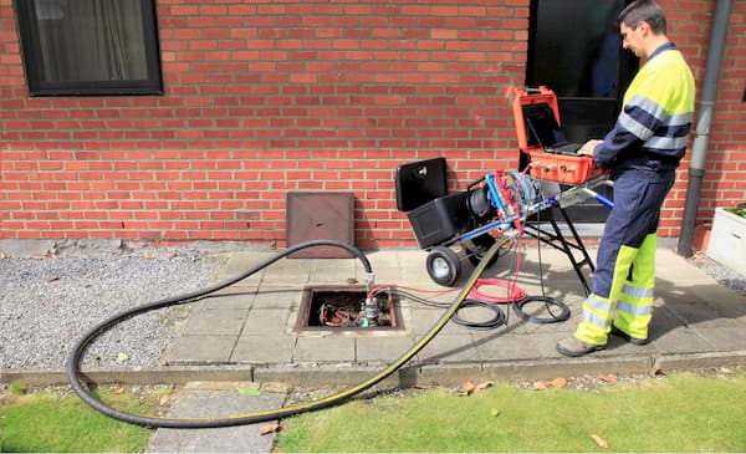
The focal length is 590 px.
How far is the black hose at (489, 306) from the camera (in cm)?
417.4
